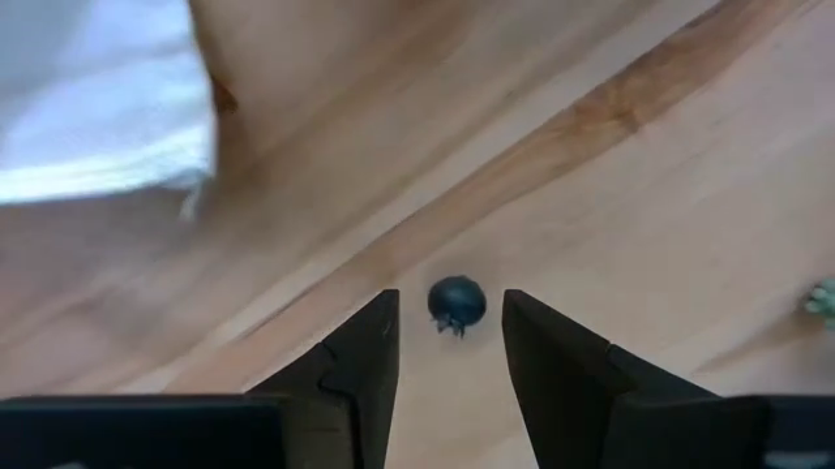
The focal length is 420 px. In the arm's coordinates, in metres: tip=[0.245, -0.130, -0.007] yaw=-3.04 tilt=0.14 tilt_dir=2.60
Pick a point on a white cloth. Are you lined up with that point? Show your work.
White cloth: pixel (108, 110)
Going straight down, the gripper lands at: (457, 306)
Offset right in the image ≈ -0.071 m
Offset up in the image ≈ 0.052 m
Image right, in the arm's axes = (cos(yaw), sin(yaw)) = (cos(-3.04), sin(-3.04)) = (-0.995, -0.101)
Image up, in the arm's axes = (-sin(yaw), cos(yaw)) = (0.101, -0.995)
Move = offset right × image right + offset up × image up = -0.071 × (-0.995, -0.101) + 0.052 × (0.101, -0.995) = (0.076, -0.045) m
Goal = tip + move = (0.245, -0.130) + (0.076, -0.045) = (0.321, -0.175) m
Length of the move = √(0.076² + (-0.045)²) = 0.088 m
Lined up (within 0.02 m)? 0.088 ≥ 0.02, so no
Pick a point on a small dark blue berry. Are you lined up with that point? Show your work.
Small dark blue berry: pixel (457, 295)
Going straight down, the gripper lands at: (457, 306)
Offset right in the image ≈ 0.000 m
Offset up in the image ≈ 0.003 m
Image right, in the arm's axes = (cos(yaw), sin(yaw)) = (cos(-3.04), sin(-3.04)) = (-0.995, -0.101)
Image up, in the arm's axes = (-sin(yaw), cos(yaw)) = (0.101, -0.995)
Move = offset right × image right + offset up × image up = 0.000 × (-0.995, -0.101) + 0.003 × (0.101, -0.995) = (0.000, -0.003) m
Goal = tip + move = (0.245, -0.130) + (0.000, -0.003) = (0.245, -0.133) m
Length of the move = √(0.000² + (-0.003)²) = 0.003 m
Lined up (within 0.02 m)? 0.003 < 0.02, so yes
